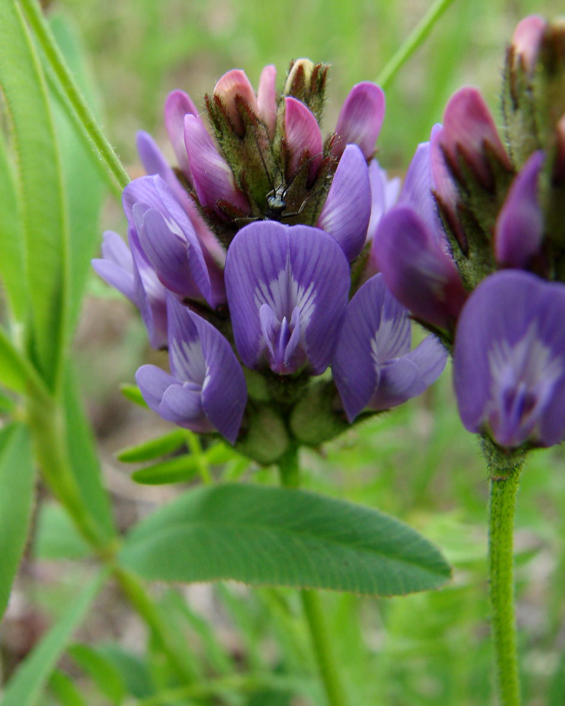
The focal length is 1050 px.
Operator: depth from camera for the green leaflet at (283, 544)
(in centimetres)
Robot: Approx. 5.9 cm
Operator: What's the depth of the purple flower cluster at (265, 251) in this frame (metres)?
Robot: Approx. 0.052 m
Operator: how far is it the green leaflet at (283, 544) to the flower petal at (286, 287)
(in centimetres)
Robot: Approx. 1.5 cm
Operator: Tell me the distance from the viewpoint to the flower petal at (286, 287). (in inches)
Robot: Approx. 2.1 in
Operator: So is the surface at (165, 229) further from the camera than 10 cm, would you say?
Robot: No
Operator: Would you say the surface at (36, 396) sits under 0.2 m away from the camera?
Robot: Yes
